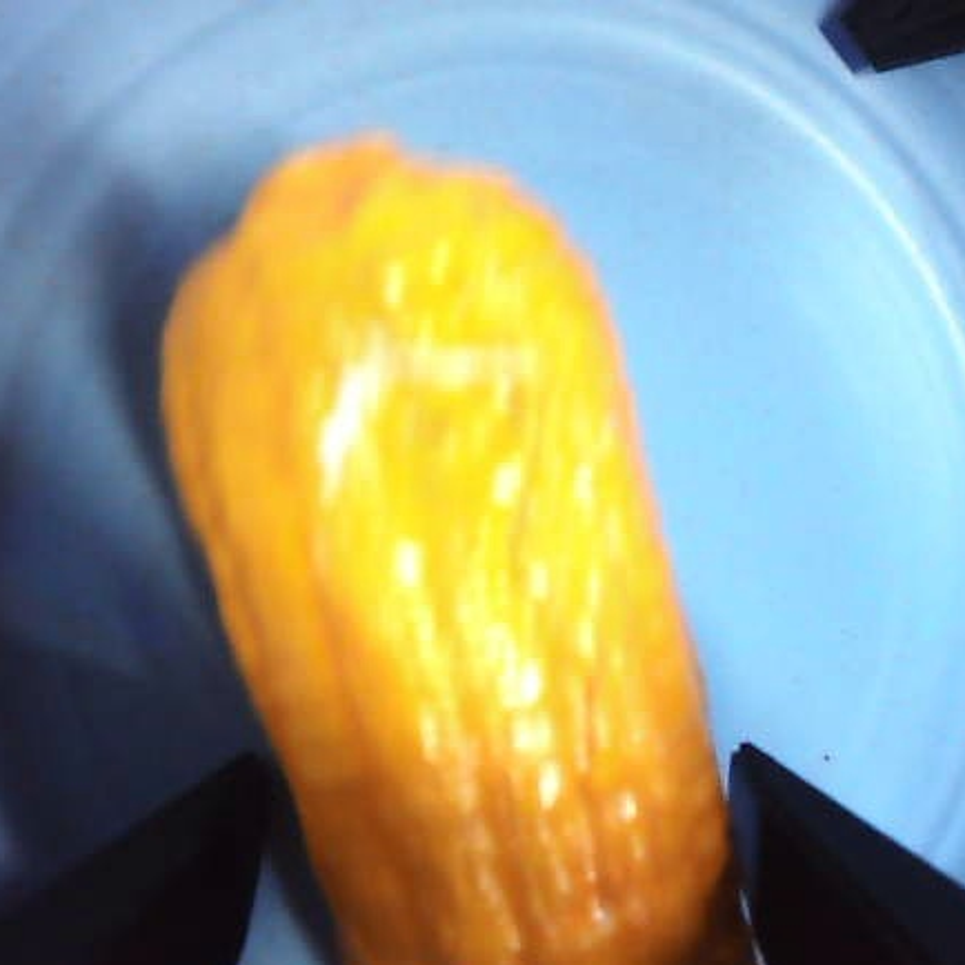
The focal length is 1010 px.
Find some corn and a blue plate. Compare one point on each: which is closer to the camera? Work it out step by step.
Corn: at (463, 668), depth ≈ 8.9 cm
Blue plate: at (930, 445), depth ≈ 17.4 cm
Depths: 8.9 < 17.4
Closer: corn
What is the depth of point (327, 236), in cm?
8.8
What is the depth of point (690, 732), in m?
0.101
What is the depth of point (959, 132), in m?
0.161
